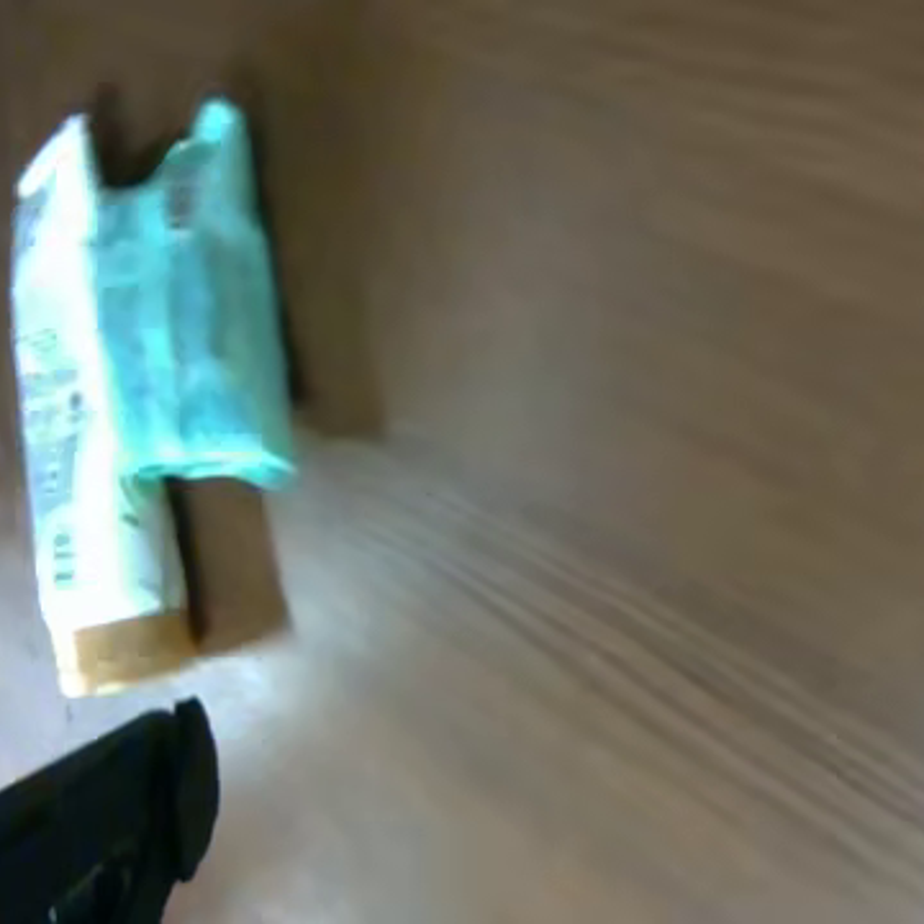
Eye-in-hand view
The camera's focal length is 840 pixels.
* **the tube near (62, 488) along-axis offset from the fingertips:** 8.0 inches
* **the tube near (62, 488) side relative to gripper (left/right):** Left
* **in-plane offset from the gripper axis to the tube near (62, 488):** 7.7 inches to the left and 2.6 inches down
